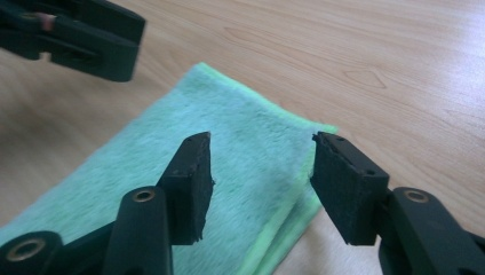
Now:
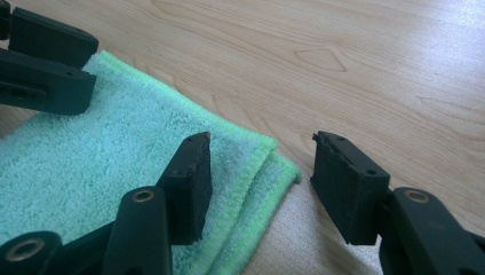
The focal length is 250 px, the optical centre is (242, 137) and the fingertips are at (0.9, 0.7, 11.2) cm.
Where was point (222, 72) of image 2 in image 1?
[286, 84]
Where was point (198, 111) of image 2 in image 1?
[275, 108]
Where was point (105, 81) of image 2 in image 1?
[202, 84]
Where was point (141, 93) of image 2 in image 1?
[230, 93]
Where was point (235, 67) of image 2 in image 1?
[296, 81]
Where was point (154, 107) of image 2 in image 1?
[242, 103]
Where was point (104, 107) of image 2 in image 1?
[200, 103]
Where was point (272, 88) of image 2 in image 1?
[327, 98]
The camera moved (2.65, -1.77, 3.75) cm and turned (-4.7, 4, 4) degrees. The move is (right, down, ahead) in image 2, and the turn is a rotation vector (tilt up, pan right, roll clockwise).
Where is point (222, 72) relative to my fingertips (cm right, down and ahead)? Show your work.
In image 1: (286, 84)
Lens distortion: small
Corrected for the turn = (286, 84) rotated by (4.7, -4, -4) degrees = (264, 60)
Disparity in x = 264 - 222 = 42 px
Pixels from centre = 264 - 242 = 22 px
Depth = (focal length × move right - pixels from centre × move ahead) / disparity = (250 × 2.65 - 22 × 3.75) / 42 = (662.5 - 82.5) / 42 = 580 / 42 = 13.8 cm
Right of the camera = (x - centre x) × depth / focal length = (222 - 242) × 13.8 / 250 = -1.1 cm
Down from the camera = (y - centre y) × depth / focal length = (72 - 137) × 13.8 / 250 = -3.6 cm
Offset = (right, down, depth) - fingertips = (-1.1, -3.6, 13.8) - (0.9, 0.7, 11.2) = (-2.0, -4.3, 2.6) cm
If I closed now, would that point be between the fingertips? no
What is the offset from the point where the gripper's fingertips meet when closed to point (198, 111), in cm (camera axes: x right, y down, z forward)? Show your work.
In image 1: (275, 108)
Lens distortion: small
Corrected for the turn = (275, 108) rotated by (4.7, -4, -4) degrees = (255, 86)
Disparity in x = 255 - 198 = 57 px
Pixels from centre = 255 - 242 = 13 px
Depth = (focal length × move right - pixels from centre × move ahead) / disparity = (250 × 2.65 - 13 × 3.75) / 57 = (662.5 - 48.75) / 57 = 613.75 / 57 = 10.8 cm
Right of the camera = (x - centre x) × depth / focal length = (198 - 242) × 10.8 / 250 = -1.9 cm
Down from the camera = (y - centre y) × depth / focal length = (111 - 137) × 10.8 / 250 = -1.1 cm
Offset = (right, down, depth) - fingertips = (-1.9, -1.1, 10.8) - (0.9, 0.7, 11.2) = (-2.8, -1.8, -0.4) cm
If I closed now, would that point be between the fingertips? maybe
